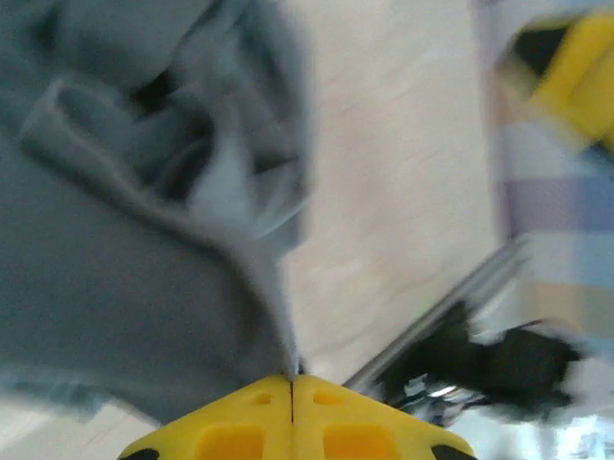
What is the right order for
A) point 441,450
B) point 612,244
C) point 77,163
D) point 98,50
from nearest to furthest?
point 441,450 → point 77,163 → point 98,50 → point 612,244

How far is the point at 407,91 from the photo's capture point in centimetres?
46.8

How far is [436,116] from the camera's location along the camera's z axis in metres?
0.512

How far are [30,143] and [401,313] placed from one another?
385 mm

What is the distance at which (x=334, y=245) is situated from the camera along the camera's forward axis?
0.394 meters

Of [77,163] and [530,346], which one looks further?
[530,346]

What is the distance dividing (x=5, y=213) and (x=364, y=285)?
31.1cm

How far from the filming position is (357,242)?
0.417m

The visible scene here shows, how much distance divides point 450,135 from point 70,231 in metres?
0.460

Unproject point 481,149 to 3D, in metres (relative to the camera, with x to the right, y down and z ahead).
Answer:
(0.236, -0.109, 0.602)

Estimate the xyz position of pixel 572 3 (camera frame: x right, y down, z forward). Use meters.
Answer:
(0.346, -0.296, 0.584)

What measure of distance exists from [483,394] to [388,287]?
14.1 centimetres

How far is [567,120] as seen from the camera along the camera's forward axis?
0.181 metres

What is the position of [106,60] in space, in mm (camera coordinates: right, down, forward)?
(-108, -91, 231)

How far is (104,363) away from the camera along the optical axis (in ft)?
0.627

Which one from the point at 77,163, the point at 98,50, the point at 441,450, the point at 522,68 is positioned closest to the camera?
the point at 441,450

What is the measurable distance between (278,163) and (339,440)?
0.270 m

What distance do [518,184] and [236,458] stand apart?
2.385ft

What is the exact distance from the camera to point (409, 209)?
18.89 inches

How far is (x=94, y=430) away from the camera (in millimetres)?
249

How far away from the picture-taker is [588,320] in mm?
697

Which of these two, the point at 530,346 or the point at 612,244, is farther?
the point at 612,244

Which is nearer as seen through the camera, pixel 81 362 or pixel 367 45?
pixel 81 362
